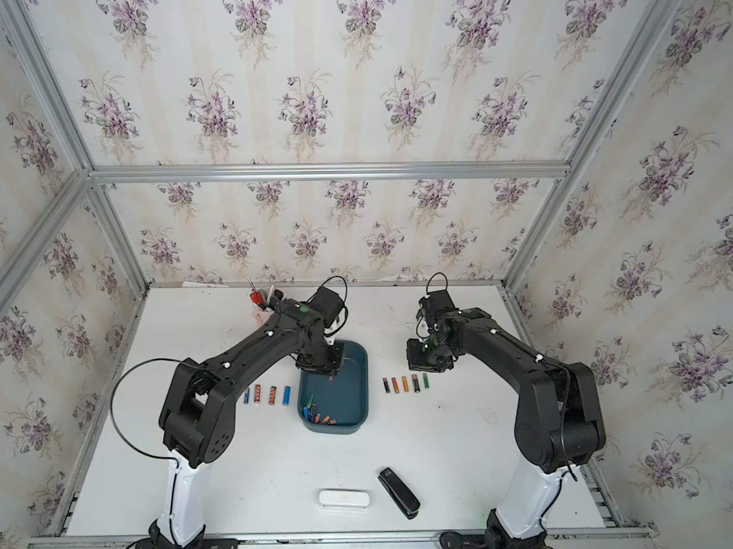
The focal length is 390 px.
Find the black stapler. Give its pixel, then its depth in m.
(405, 500), 0.786 m
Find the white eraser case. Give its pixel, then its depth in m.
(325, 498), 0.798 m
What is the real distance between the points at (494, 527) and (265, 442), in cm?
52.5
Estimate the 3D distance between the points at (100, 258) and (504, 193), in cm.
111.1
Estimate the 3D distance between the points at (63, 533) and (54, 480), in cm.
11.6
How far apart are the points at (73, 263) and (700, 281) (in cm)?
130.5
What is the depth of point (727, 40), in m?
0.65
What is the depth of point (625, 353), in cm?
85.9
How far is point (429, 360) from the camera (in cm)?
84.0
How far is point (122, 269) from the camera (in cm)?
116.4
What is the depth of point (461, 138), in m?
0.94
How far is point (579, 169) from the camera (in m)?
0.94
